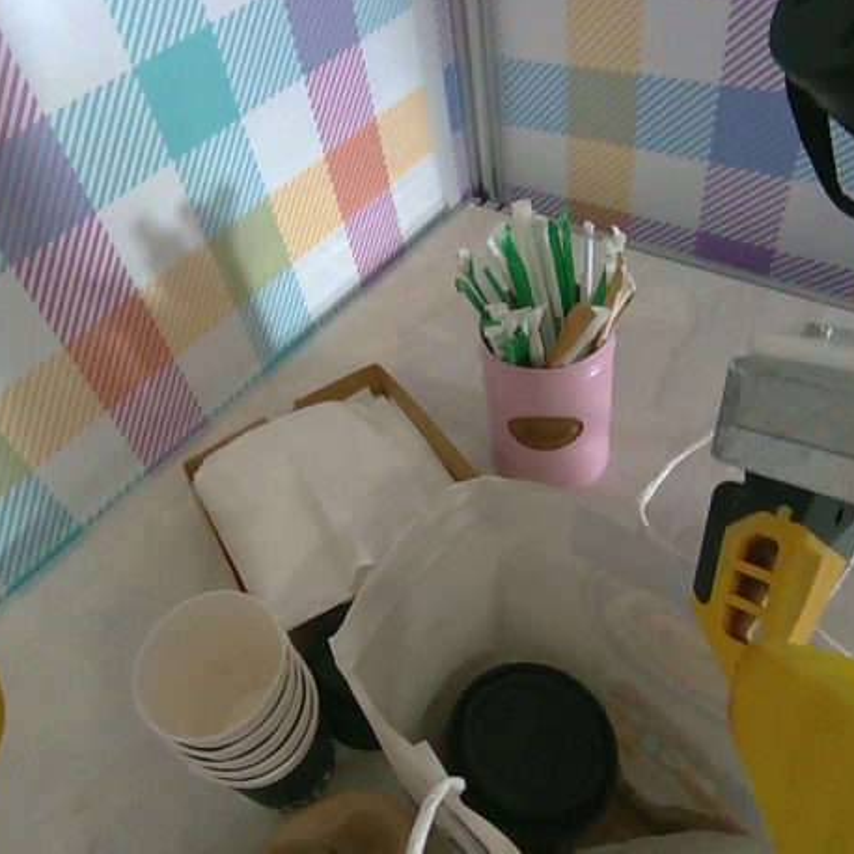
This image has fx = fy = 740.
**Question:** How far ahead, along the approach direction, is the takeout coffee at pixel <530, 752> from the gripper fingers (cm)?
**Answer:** 19 centimetres.

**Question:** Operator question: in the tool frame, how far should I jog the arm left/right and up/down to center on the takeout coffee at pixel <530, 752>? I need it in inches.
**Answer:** 3 inches to the right, 10 inches down.

